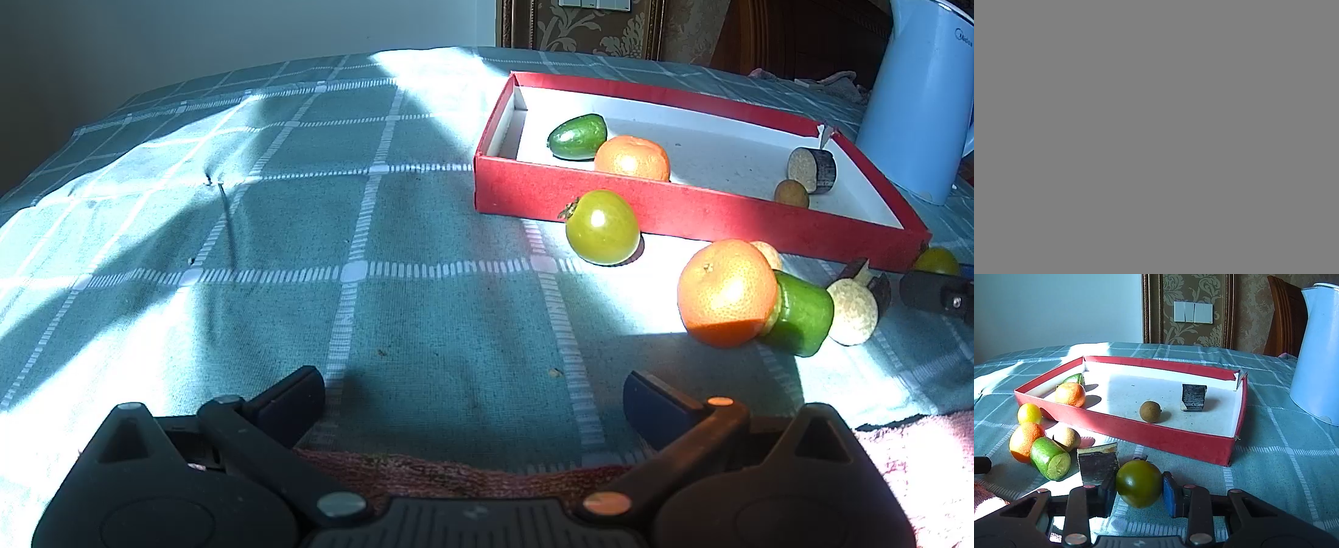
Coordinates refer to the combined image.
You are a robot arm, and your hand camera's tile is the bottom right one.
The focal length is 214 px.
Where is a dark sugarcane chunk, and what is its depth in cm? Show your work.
Pixel: (1194, 397)
Edges: (1193, 411), (1194, 384)
Apparent size = √((1194 - 1193)² + (411 - 384)²) = 27 px
Real size ≈ 3.5 cm
Distance = focal length · real size / apparent size = 214 · 3.5 / 27 = 27.7 cm
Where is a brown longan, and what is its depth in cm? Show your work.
Pixel: (1150, 411)
Edges: (1139, 408), (1160, 414)
Apparent size = √((1160 - 1139)² + (414 - 408)²) = 22 px
Real size ≈ 2.6 cm
Distance = focal length · real size / apparent size = 214 · 2.6 / 22 = 25.3 cm
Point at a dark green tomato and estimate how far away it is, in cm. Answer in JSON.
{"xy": [1139, 483], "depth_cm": 12.5}
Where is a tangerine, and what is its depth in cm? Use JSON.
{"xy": [1070, 394], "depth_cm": 27.5}
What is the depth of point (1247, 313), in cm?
84.2
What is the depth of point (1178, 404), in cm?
29.8
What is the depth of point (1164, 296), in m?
0.750
